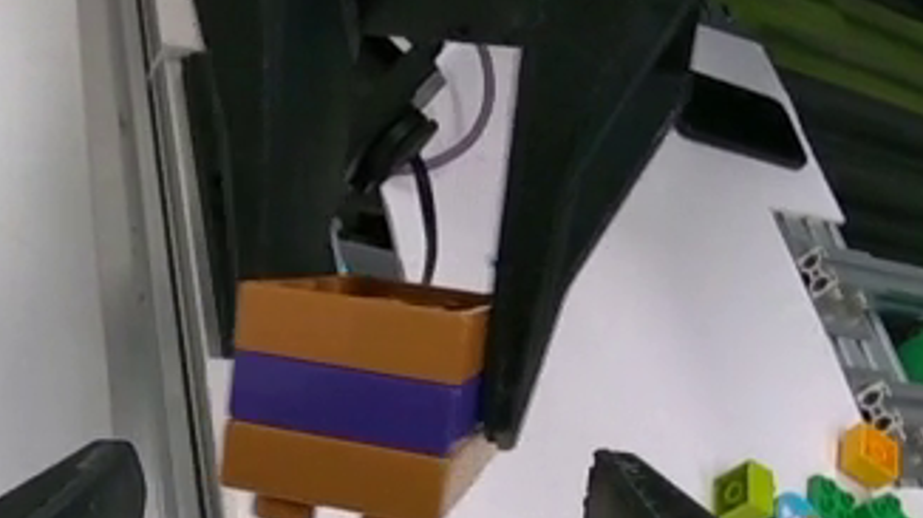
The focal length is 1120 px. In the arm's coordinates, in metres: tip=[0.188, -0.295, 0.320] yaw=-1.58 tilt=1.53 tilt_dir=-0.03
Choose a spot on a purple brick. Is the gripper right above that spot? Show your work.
Purple brick: pixel (290, 394)
Spot straight below the gripper: (345, 476)
Gap right in the image ≈ -0.009 m
Gap up in the image ≈ 0.011 m
Image right, in the arm's axes = (cos(yaw), sin(yaw)) = (cos(-1.58), sin(-1.58)) = (-0.009, -1.000)
Image up, in the arm's axes = (-sin(yaw), cos(yaw)) = (1.000, -0.009)
Move = gap right × image right + gap up × image up = -0.009 × (-0.009, -1.000) + 0.011 × (1.000, -0.009) = (0.011, 0.009) m
Goal = tip + move = (0.188, -0.295) + (0.011, 0.009) = (0.199, -0.286) m
Distance to move = √(0.011² + 0.009²) = 0.014 m
Lined up (within 0.02 m)? 0.014 < 0.02, so yes
